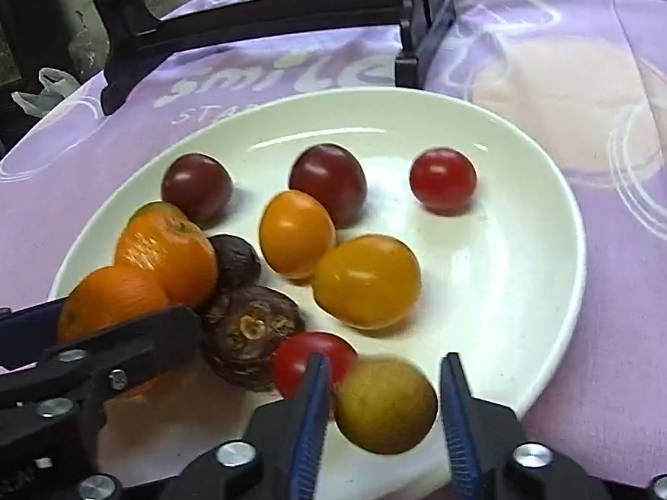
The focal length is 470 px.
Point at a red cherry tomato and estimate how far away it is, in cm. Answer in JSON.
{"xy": [440, 178], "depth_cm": 21.6}
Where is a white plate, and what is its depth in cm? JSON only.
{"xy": [503, 270], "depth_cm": 19.5}
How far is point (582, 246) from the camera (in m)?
0.165
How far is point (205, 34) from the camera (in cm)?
42.0
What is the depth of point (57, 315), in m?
0.132
